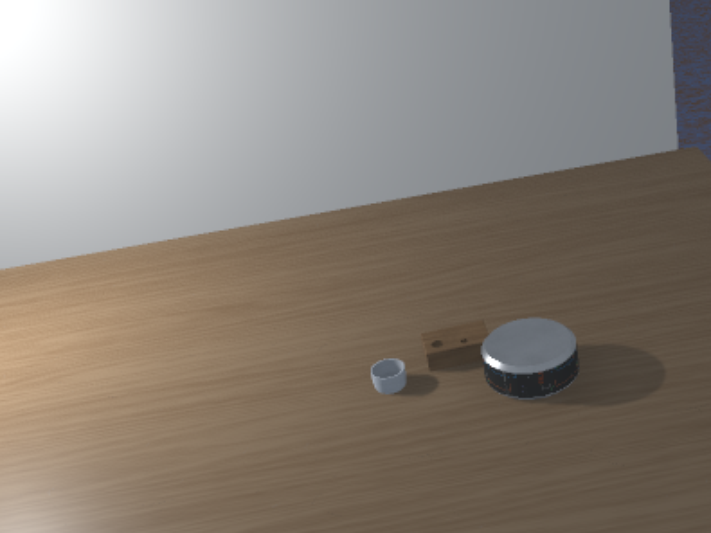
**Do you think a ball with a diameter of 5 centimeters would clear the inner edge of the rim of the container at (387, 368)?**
No.

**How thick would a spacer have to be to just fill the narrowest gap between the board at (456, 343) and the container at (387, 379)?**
2 centimeters.

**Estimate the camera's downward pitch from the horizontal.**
27°.

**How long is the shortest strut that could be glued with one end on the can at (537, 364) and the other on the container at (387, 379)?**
7 centimeters.

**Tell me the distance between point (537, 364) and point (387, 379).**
14 centimeters.

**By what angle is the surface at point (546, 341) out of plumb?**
90°.

